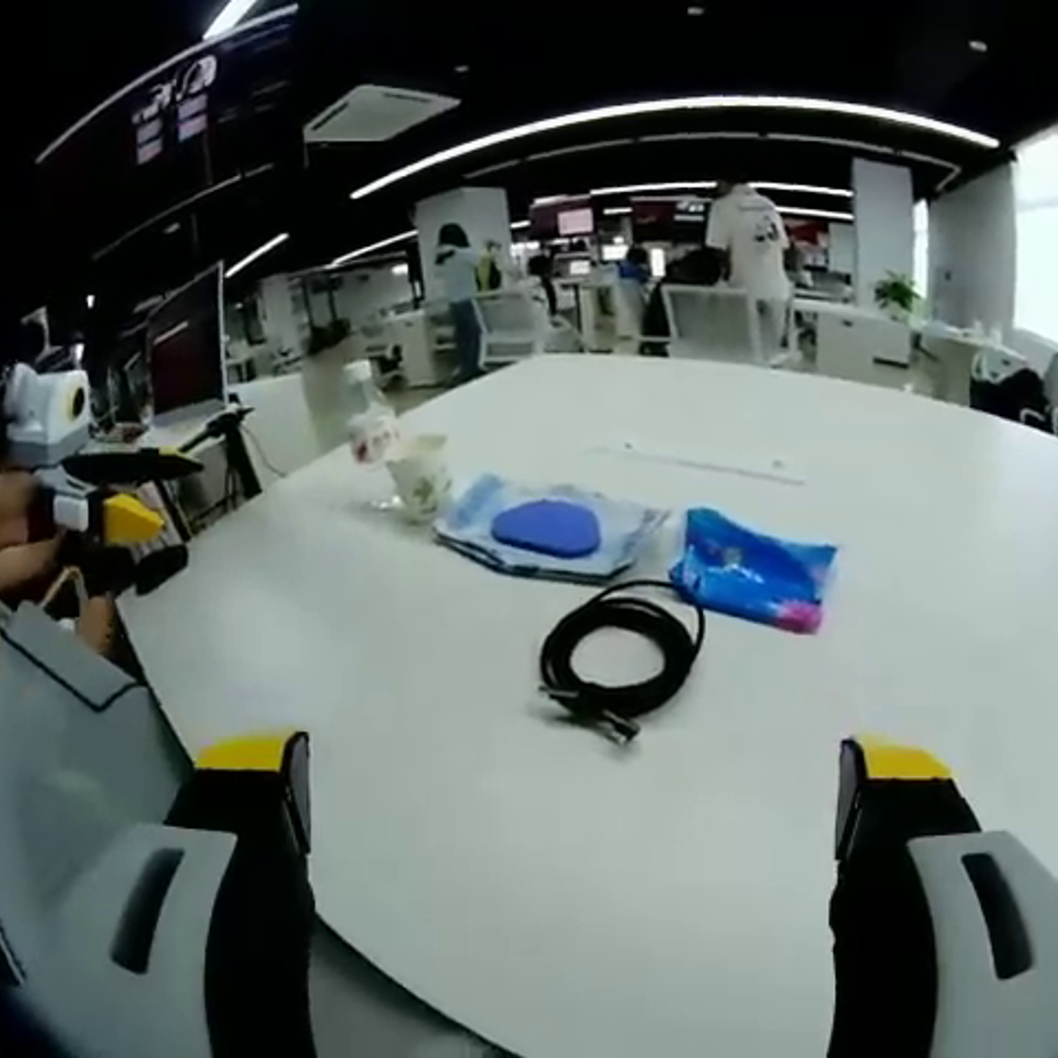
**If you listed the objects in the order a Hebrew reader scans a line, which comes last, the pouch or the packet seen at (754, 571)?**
The pouch.

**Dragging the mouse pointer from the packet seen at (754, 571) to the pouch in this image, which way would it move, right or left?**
Left.

